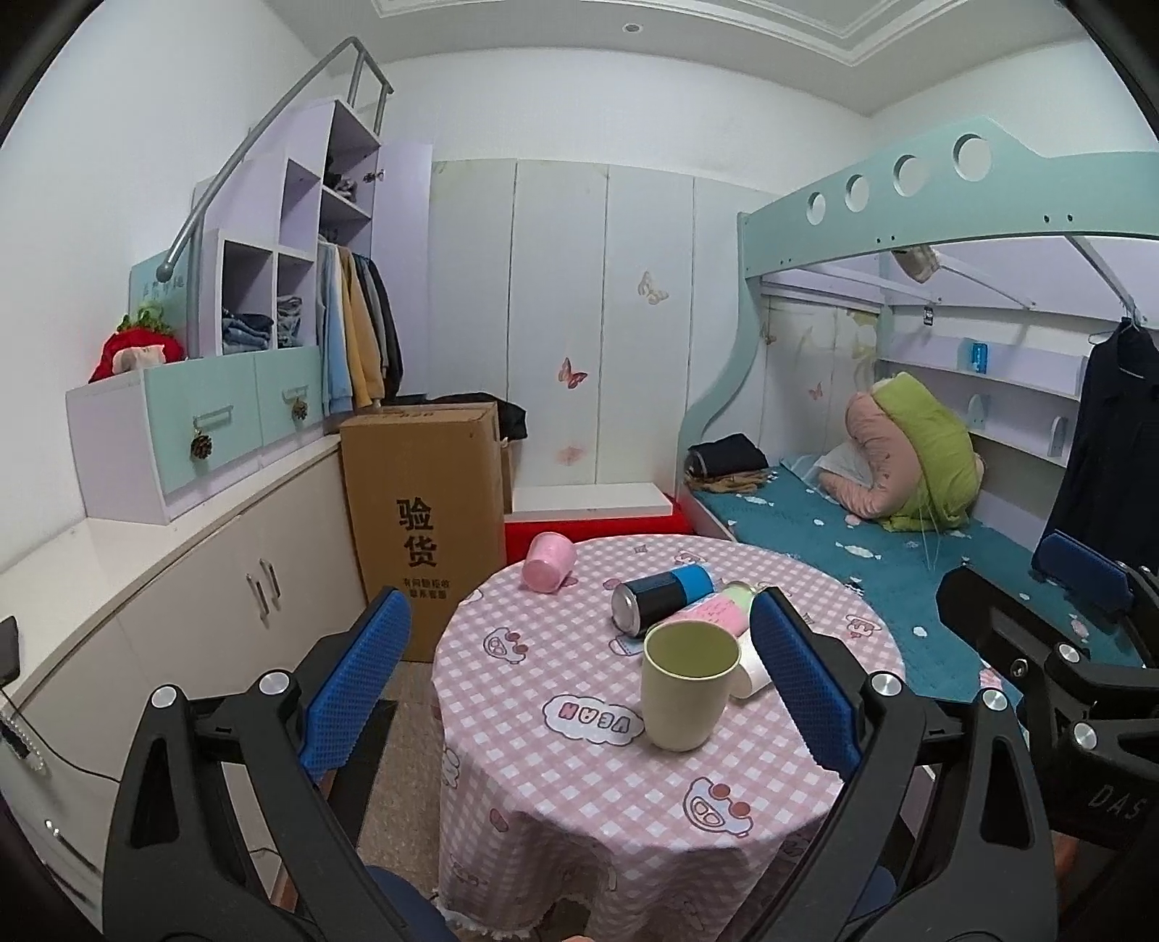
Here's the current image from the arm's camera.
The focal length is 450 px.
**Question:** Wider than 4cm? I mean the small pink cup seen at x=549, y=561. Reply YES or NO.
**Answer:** YES

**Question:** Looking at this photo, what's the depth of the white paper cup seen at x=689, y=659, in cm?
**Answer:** Seen from the camera, the white paper cup seen at x=689, y=659 lies at a depth of 35.1cm.

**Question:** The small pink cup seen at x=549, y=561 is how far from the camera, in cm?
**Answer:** The camera sees the small pink cup seen at x=549, y=561 at a depth of 57.1cm.

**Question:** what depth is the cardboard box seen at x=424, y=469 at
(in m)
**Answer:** The cardboard box seen at x=424, y=469 appears at a camera distance of 1.159m.

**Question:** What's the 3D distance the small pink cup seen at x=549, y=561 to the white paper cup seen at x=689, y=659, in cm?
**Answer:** In the real scene, the small pink cup seen at x=549, y=561 and the white paper cup seen at x=689, y=659 are separated by 26.2cm, point to point.

